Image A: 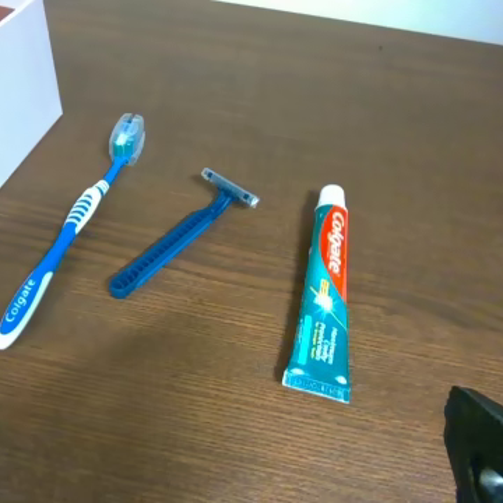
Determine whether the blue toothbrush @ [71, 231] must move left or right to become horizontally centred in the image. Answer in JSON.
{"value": "right"}
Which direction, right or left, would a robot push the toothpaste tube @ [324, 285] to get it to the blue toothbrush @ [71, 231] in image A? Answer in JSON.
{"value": "left"}
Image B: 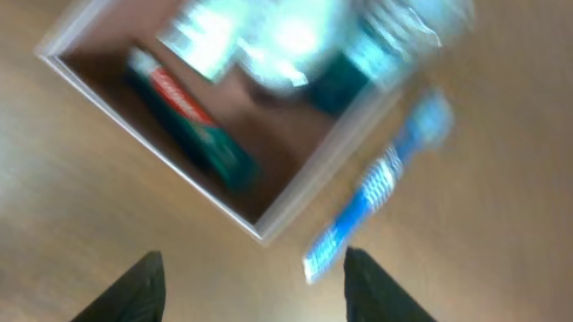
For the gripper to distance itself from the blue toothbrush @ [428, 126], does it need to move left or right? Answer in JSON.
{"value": "left"}
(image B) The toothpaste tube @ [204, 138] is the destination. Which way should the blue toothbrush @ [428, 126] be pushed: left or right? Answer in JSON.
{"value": "left"}
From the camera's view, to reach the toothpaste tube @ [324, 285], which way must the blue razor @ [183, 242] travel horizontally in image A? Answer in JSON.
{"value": "right"}
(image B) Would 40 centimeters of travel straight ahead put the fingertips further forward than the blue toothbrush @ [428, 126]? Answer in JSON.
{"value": true}
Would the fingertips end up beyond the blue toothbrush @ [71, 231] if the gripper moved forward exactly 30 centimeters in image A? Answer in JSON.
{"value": true}
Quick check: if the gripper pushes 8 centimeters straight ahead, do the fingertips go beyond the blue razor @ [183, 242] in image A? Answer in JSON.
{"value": false}
